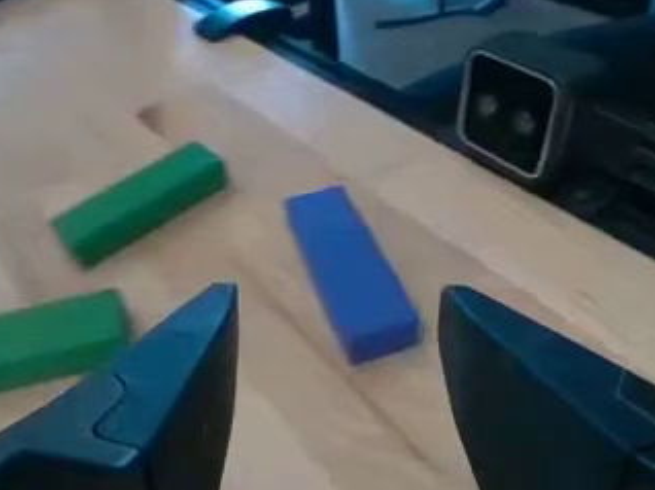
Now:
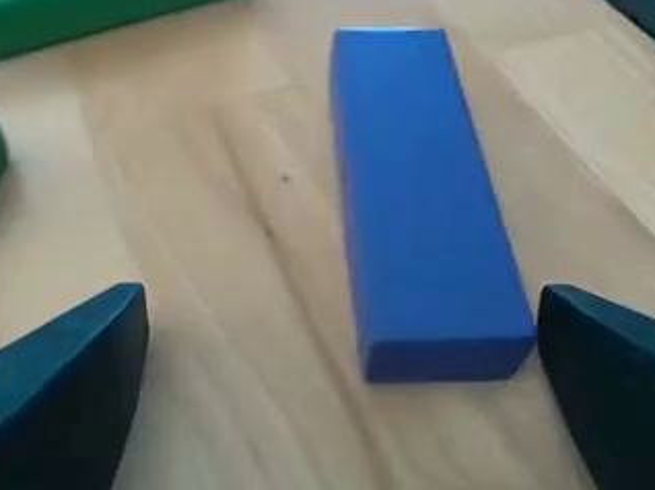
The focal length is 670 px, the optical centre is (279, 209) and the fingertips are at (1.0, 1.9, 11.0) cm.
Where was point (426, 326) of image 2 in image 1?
[370, 326]
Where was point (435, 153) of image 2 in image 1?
[352, 249]
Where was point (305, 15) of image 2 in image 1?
[263, 191]
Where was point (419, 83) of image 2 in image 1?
[336, 214]
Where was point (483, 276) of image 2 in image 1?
[388, 297]
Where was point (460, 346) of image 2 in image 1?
[388, 331]
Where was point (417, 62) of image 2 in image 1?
[332, 204]
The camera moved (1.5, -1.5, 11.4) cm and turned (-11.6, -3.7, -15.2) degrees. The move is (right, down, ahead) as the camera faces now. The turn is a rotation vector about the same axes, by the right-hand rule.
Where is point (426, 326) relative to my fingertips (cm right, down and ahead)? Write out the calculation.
In image 1: (370, 326)
Lens distortion: small
Without the rotation = (370, 326) rotated by (11.6, 3.7, 15.2) degrees = (396, 216)
Shift in y = 216 − 326 = -110 px
Pixels from centre = 216 − 209 = 7 px
Depth = (focal length × move down − pixels from centre × move ahead) / shift = (670 × (-1.5) − 7 × 11.4) / (-110) = (-1005 − 79.8) / (-110) = -1084.8 / (-110) = 9.9 cm
Right of the camera = (x − centre x) × depth / focal length = (426 − 279) × 9.9 / 670 = 2.2 cm
Down from the camera = (y − centre y) × depth / focal length = (326 − 209) × 9.9 / 670 = 1.7 cm
From the fingertips = (right, down, depth) − fingertips = (2.2, 1.7, 9.9) − (1.0, 1.9, 11.0) = (1.2, -0.2, -1.1) cm
Between the fingers? yes
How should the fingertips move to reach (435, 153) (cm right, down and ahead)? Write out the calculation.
In image 1: (352, 249)
Lens distortion: small
Without the rotation = (352, 249) rotated by (11.6, 3.7, 15.2) degrees = (401, 138)
Shift in x = 401 − 435 = -34 px
Pixels from centre = 401 − 279 = 122 px
Depth = (focal length × move right − pixels from centre × move ahead) / shift = (670 × 1.5 − 122 × 11.4) / (-34) = (1005 − 1390.8) / (-34) = -385.8 / (-34) = 11.3 cm
Right of the camera = (x − centre x) × depth / focal length = (435 − 279) × 11.3 / 670 = 2.6 cm
Down from the camera = (y − centre y) × depth / focal length = (153 − 209) × 11.3 / 670 = -0.9 cm
From the fingertips = (right, down, depth) − fingertips = (2.6, -0.9, 11.3) − (1.0, 1.9, 11.0) = (1.6, -2.8, 0.3) cm
Between the fingers? no
